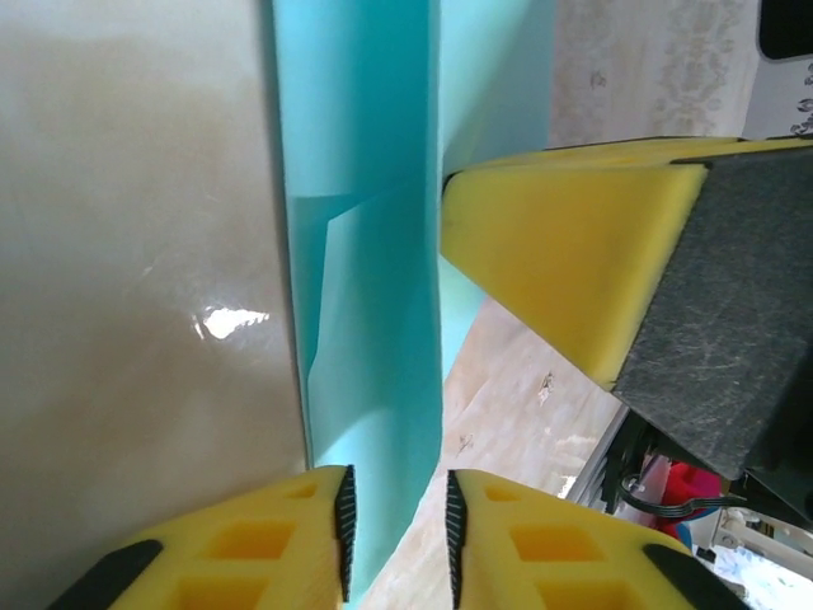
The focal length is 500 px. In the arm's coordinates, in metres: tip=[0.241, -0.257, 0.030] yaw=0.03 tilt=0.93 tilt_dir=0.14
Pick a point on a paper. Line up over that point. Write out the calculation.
Paper: at (369, 318)
Spot straight below the gripper: (344, 461)
Gap right in the image ≈ 0.007 m
Gap up in the image ≈ 0.030 m
Image right, in the arm's axes = (cos(yaw), sin(yaw)) = (cos(0.03), sin(0.03)) = (1.000, 0.030)
Image up, in the arm's axes = (-sin(yaw), cos(yaw)) = (-0.030, 1.000)
Move = gap right × image right + gap up × image up = 0.007 × (1.000, 0.030) + 0.030 × (-0.030, 1.000) = (0.006, 0.030) m
New position = tip + move = (0.241, -0.257) + (0.006, 0.030) = (0.247, -0.227) m
Distance to move = √(0.006² + 0.030²) = 0.031 m
Lined up before moving (within 0.02 m)? 0.031 ≥ 0.02, so no
